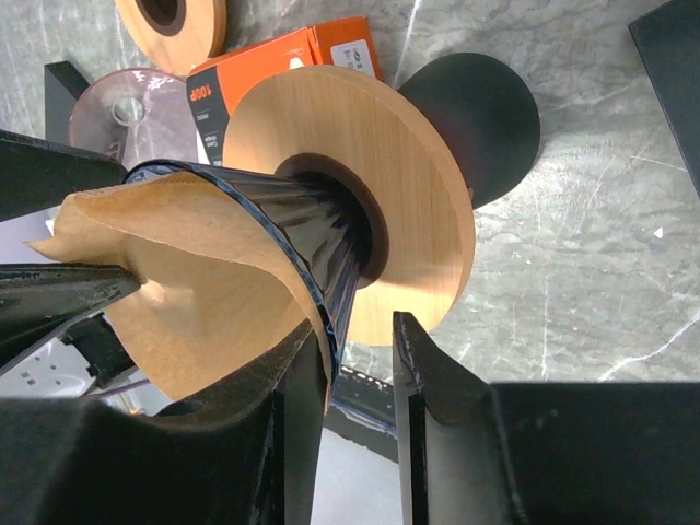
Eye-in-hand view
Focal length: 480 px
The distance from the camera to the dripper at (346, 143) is 170 mm.
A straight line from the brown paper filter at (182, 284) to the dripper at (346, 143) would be 79 mm long.
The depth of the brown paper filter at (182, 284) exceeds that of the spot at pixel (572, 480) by 148 mm.
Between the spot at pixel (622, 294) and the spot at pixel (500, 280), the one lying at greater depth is the spot at pixel (500, 280).
